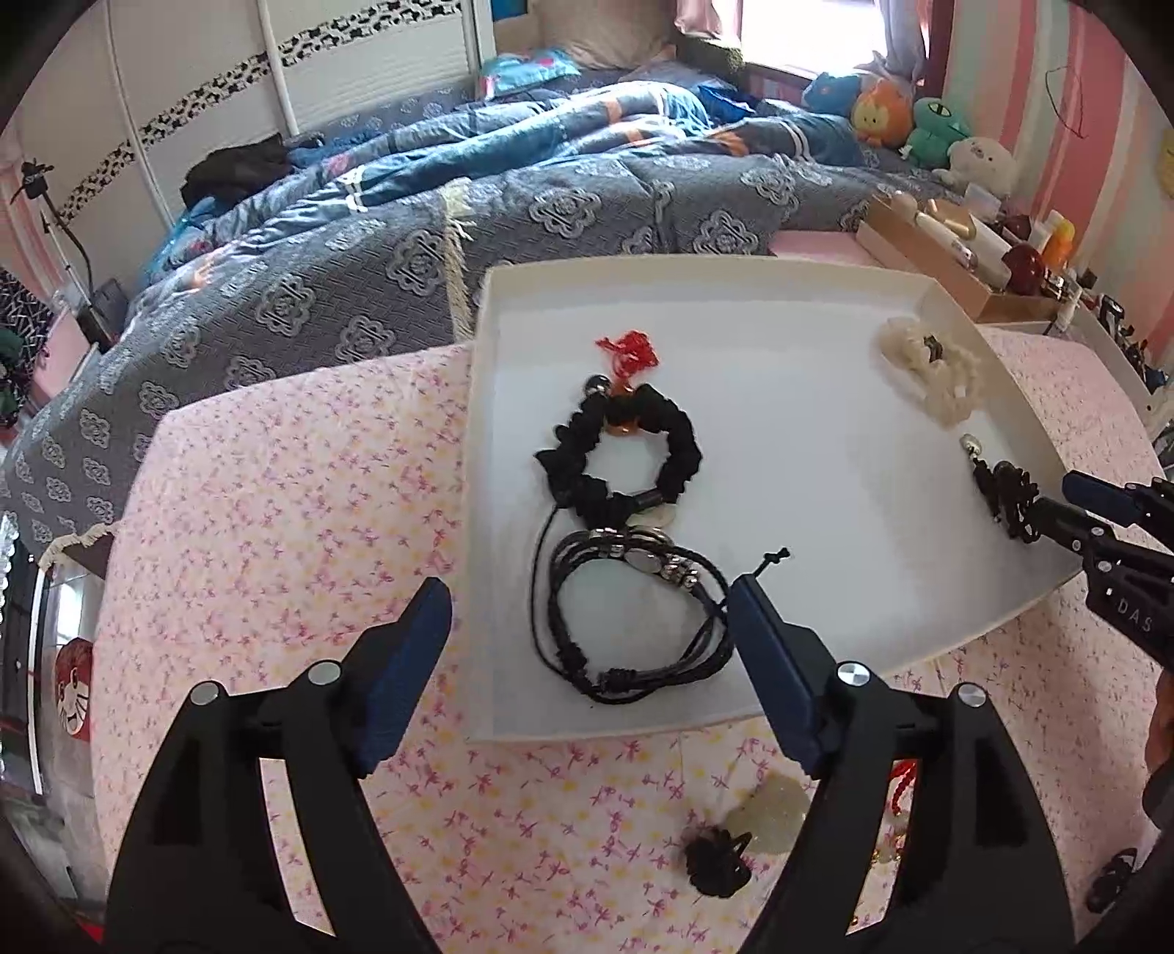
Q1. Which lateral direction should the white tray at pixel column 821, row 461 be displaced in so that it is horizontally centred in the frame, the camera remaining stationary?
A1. Left.

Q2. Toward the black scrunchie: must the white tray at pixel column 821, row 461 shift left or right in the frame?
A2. Left.

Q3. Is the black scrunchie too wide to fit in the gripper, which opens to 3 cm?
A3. Yes.

